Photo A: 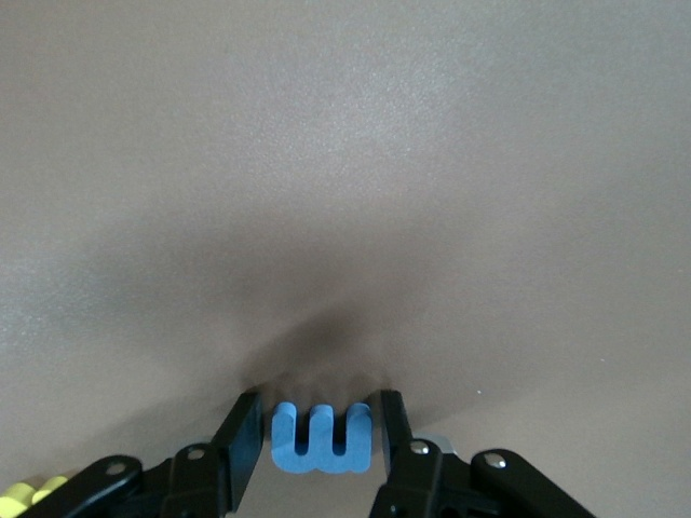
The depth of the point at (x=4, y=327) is 14 cm.
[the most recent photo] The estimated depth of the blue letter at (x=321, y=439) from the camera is 15 cm.
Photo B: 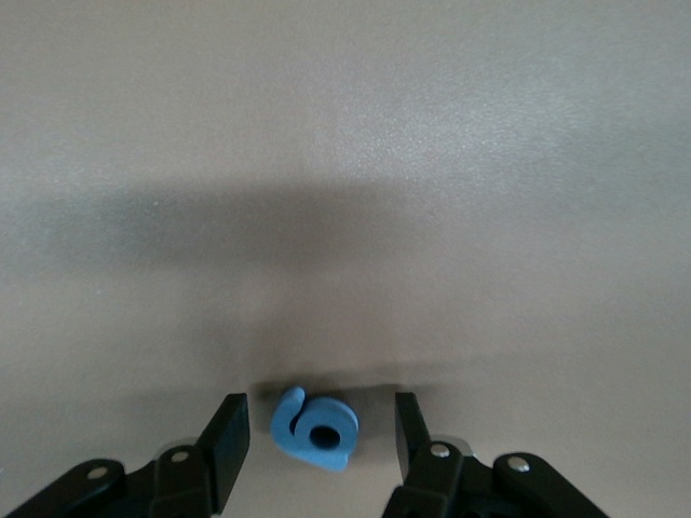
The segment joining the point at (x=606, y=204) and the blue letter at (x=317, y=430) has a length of 13 cm.
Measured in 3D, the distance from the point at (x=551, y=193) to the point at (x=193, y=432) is 16 cm.
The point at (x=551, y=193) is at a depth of 14 cm.
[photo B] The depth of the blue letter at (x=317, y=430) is 16 cm.
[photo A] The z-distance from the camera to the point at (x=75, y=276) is 14 cm.
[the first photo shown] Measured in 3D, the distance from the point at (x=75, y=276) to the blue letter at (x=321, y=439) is 10 cm.
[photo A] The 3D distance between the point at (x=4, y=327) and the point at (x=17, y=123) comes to 7 cm.
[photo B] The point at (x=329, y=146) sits 14 cm from the camera.
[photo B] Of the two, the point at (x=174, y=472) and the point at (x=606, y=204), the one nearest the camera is the point at (x=174, y=472).
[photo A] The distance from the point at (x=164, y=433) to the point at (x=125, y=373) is 3 cm.
